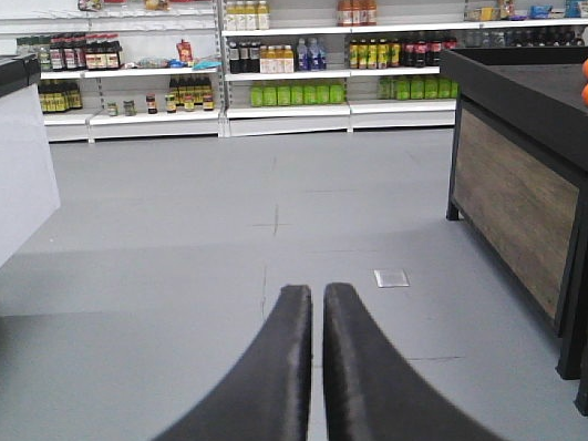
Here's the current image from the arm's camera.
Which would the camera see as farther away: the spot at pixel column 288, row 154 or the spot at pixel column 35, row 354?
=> The spot at pixel column 288, row 154.
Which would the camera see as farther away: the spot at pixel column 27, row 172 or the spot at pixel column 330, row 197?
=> The spot at pixel column 330, row 197.
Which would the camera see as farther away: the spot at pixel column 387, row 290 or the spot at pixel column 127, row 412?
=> The spot at pixel column 387, row 290.
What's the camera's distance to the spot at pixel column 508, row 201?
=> Around 1.8 m.
